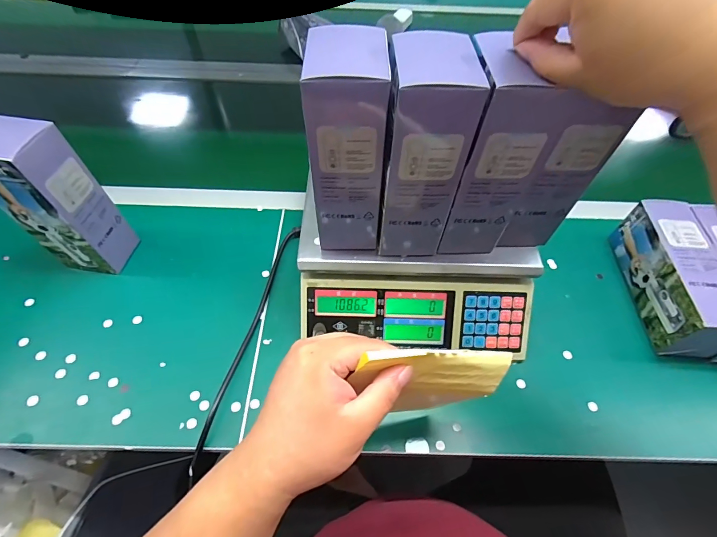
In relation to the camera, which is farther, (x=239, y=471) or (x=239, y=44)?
(x=239, y=44)

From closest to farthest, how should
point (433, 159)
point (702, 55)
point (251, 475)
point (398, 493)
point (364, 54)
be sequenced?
point (702, 55) → point (251, 475) → point (364, 54) → point (433, 159) → point (398, 493)

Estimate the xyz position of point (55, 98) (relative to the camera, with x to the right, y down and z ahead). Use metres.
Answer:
(-0.932, -0.522, 1.101)

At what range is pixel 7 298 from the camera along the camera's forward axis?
1.549 ft

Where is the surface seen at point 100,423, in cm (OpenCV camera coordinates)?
(-27.6, 16.5, 38.2)

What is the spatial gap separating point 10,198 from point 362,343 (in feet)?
1.400

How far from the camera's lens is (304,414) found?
0.757ft

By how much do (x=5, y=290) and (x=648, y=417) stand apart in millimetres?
858

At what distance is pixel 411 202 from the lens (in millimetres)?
339

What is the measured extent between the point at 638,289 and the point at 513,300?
0.671 ft

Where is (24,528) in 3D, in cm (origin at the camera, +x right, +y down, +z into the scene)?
(-54.4, 42.4, 58.2)

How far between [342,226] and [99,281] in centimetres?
34.6

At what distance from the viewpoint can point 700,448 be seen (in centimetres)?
43.6

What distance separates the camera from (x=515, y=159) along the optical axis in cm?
30.3

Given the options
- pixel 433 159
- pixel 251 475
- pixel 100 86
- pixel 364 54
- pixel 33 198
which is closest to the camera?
pixel 251 475

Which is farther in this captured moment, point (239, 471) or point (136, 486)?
point (136, 486)

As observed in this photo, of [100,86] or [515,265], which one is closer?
[515,265]

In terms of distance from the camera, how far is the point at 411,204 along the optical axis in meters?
0.341

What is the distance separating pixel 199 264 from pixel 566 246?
1.814 ft

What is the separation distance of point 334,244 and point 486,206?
6.57 inches

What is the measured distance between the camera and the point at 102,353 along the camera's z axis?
431mm

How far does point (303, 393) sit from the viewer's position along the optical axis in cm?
23.3

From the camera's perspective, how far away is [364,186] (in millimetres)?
334
